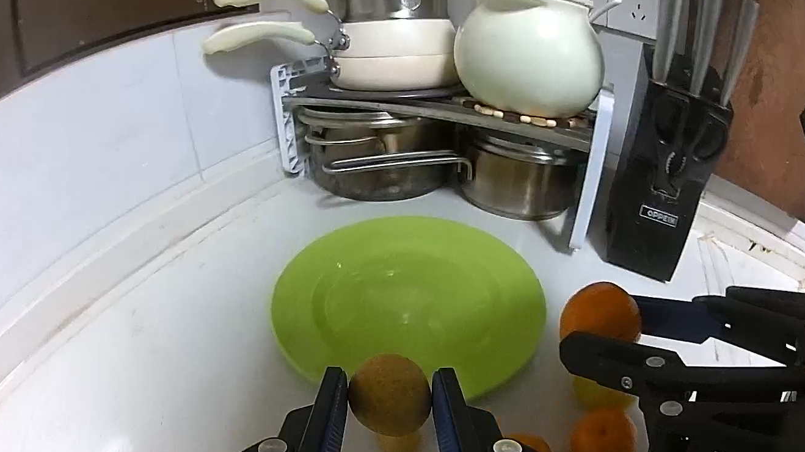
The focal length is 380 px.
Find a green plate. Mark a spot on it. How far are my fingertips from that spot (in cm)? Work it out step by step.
Where the fingertips would meet: pixel (388, 380), depth ~ 13.1 cm
Green plate: pixel (331, 266), depth ~ 34.1 cm
Ahead = object depth - fingertip depth = 34.1 - 13.1 = 21.0 cm
Right of the fingertips ~ -5.2 cm
Down from the fingertips ~ -5.0 cm
Total distance = sqrt(ahead**2 + right**2 + down**2) = sqrt(21.0**2 + (-5.2)**2 + (-5.0)**2) = 22.2 cm
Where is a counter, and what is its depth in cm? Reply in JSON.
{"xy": [87, 418], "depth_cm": 21.7}
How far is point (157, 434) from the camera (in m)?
0.215
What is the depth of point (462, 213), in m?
0.433
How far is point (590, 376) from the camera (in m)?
0.130
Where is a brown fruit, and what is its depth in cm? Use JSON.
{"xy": [389, 393], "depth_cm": 11.2}
